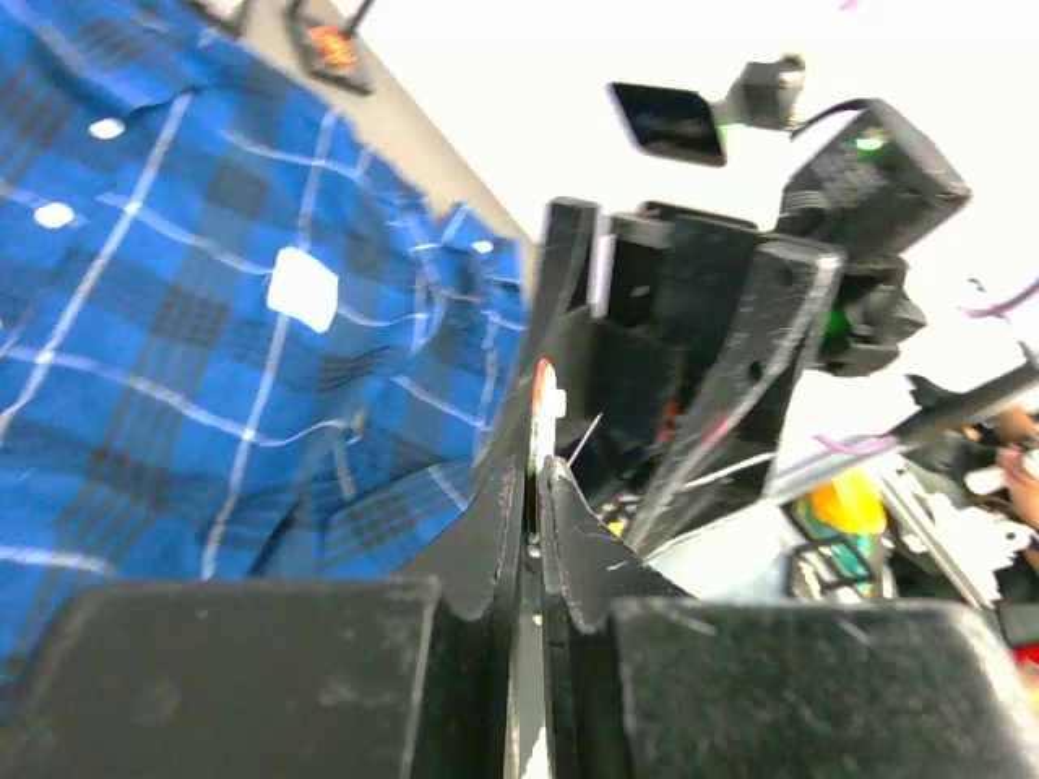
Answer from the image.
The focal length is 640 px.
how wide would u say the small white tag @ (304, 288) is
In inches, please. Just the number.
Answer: 1.8
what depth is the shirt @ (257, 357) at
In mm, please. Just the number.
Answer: 389
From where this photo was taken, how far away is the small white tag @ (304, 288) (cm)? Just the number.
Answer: 44.0
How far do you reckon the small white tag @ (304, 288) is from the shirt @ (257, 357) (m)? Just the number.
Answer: 0.073
